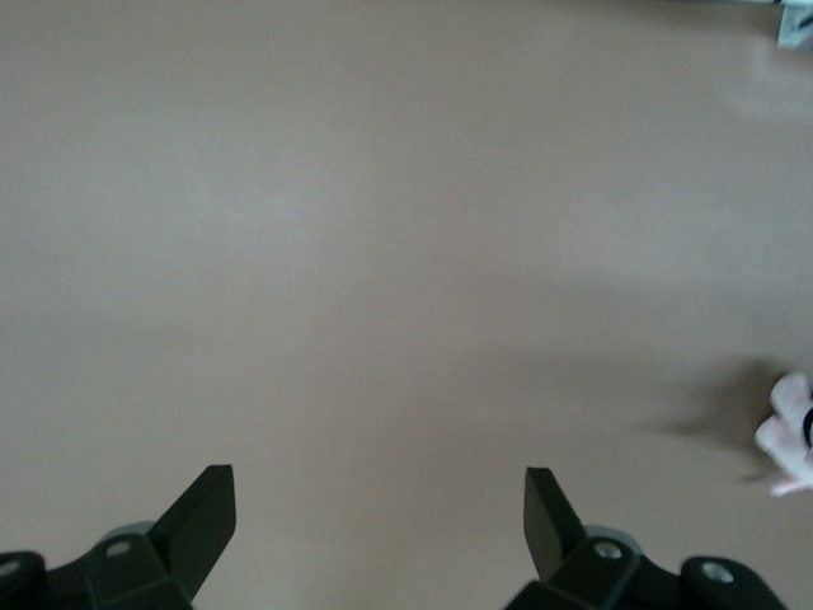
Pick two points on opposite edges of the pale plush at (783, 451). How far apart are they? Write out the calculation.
True span ~ 14.6 cm
Edge pixels: (783, 376), (783, 494)
Span in the image = 494 - 376 = 118 px
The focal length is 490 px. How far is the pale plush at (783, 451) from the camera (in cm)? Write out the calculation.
Distance = focal length * true span / span in the image = 490 * 14.6 / 118 = 60.6 cm
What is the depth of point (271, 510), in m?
0.61
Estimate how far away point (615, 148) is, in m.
0.56
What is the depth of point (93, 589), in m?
0.10
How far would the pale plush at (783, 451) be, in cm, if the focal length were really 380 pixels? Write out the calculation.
Distance = focal length * true span / span in the image = 380 * 14.6 / 118 = 47.0 cm
